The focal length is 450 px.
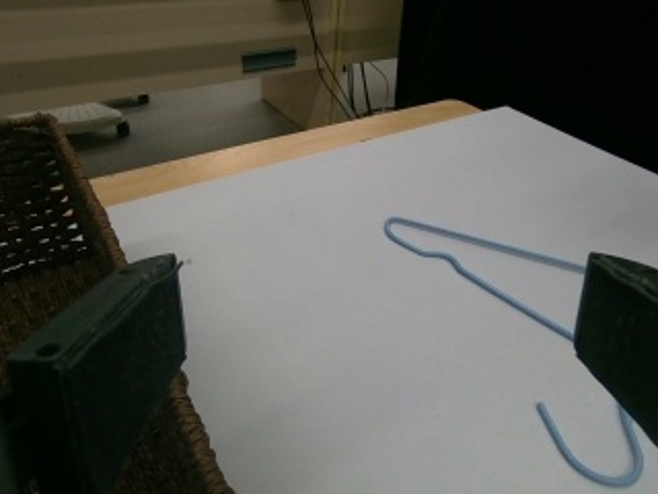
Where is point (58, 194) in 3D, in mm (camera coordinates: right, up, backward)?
(-198, 38, -326)

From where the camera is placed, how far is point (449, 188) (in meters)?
0.490

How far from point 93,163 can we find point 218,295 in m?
1.502

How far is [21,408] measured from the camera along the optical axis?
0.060 m

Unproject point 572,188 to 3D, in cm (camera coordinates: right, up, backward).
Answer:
(27.9, 6.7, -50.7)

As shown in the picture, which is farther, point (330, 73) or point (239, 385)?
point (330, 73)

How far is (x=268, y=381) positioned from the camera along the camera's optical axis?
0.286 metres

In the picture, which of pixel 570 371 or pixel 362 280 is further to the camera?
pixel 362 280

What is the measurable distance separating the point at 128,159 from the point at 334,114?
805mm

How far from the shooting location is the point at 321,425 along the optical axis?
0.873 ft

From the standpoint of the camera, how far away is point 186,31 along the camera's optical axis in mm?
1343

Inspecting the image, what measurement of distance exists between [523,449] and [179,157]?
63.98 inches

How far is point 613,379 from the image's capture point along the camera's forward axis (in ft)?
0.271

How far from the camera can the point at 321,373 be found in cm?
29.4

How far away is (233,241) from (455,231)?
208 millimetres

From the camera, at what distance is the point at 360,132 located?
62.6 centimetres

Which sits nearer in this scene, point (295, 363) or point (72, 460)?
point (72, 460)
